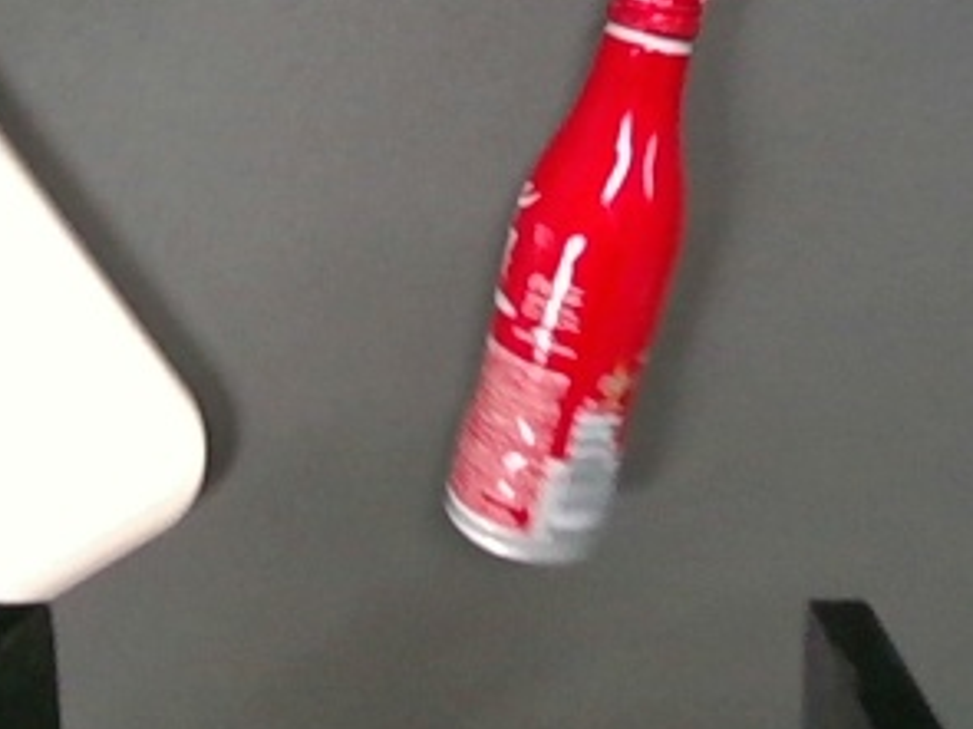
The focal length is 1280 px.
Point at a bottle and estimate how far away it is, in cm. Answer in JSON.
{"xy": [601, 202], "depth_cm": 36.5}
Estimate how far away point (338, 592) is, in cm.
44.4
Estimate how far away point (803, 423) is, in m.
0.425
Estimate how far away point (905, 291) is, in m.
0.413
